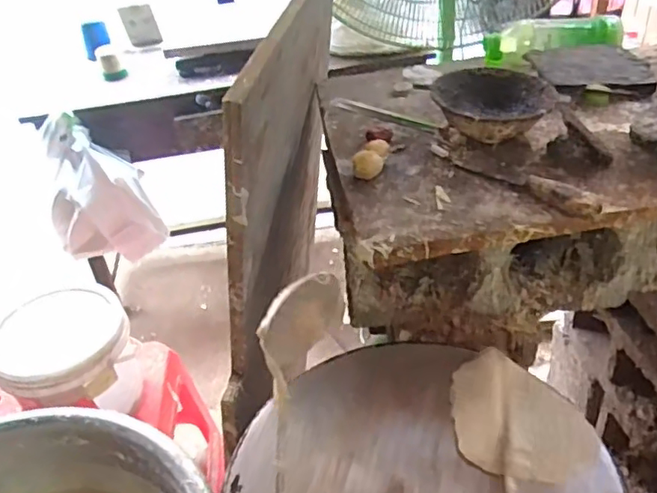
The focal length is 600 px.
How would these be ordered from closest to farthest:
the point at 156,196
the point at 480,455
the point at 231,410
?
the point at 480,455 → the point at 231,410 → the point at 156,196

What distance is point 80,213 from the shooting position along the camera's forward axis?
176.2 cm

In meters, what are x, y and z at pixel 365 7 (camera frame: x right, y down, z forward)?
(0.090, -0.579, 1.456)

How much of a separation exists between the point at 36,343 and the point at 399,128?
2.535ft

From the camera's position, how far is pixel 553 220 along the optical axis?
62.4cm

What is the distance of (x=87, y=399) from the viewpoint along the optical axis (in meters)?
1.057

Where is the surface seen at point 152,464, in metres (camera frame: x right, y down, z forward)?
(-0.246, 0.304, 0.838)

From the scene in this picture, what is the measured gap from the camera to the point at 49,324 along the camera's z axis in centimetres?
110.8

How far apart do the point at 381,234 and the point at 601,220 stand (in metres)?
0.226

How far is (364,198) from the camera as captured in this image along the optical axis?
67.8cm

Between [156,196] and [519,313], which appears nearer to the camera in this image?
[519,313]

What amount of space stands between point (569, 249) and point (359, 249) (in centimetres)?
37.4

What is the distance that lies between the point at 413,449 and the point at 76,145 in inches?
57.13

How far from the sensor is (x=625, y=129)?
73.5cm

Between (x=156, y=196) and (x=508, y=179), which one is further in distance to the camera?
(x=156, y=196)

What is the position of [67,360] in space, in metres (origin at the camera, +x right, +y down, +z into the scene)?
(-0.480, 0.209, 1.104)

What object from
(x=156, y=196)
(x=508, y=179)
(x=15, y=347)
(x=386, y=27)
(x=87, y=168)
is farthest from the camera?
(x=156, y=196)

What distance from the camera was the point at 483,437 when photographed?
58.2 cm

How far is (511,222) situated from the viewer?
0.623 metres

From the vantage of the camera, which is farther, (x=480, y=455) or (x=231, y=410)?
(x=231, y=410)

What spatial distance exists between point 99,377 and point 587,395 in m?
0.979

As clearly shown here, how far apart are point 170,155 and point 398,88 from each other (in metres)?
1.216

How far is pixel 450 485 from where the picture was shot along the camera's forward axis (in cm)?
56.4
